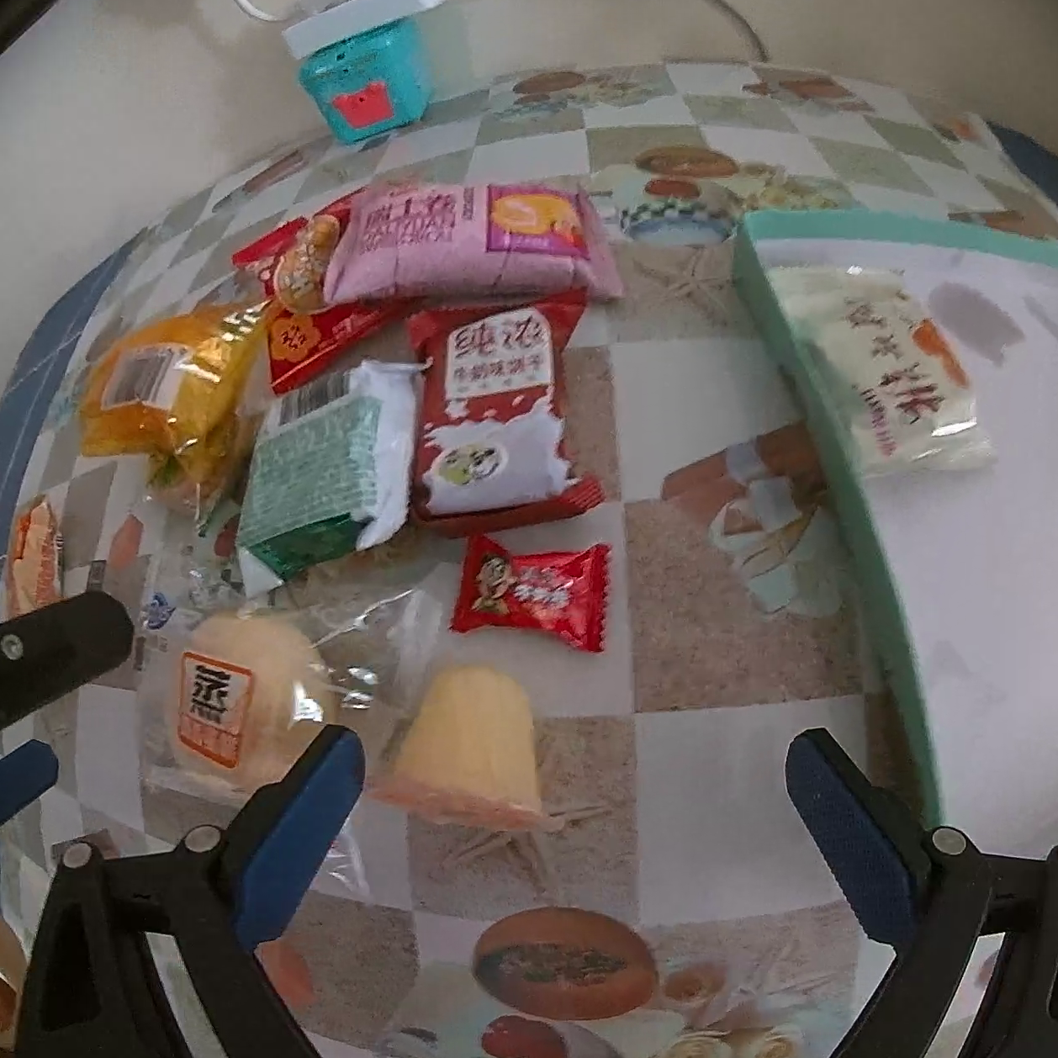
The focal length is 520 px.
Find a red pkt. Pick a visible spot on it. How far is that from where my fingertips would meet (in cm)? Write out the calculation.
Where the fingertips would meet: at (575, 720), depth ~ 12.9 cm
Red pkt: at (559, 590), depth ~ 13.4 cm
Forward = object depth - fingertip depth = 13.4 - 12.9 = 0.5 cm
Right of the fingertips ~ -0.4 cm
Down from the fingertips ~ -3.3 cm
Straight-line distance = sqrt(forward**2 + right**2 + down**2) = sqrt(0.5**2 + (-0.4)**2 + (-3.3)**2) = 3.4 cm
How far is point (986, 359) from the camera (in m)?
0.144
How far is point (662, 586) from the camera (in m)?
0.141
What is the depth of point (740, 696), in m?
0.131
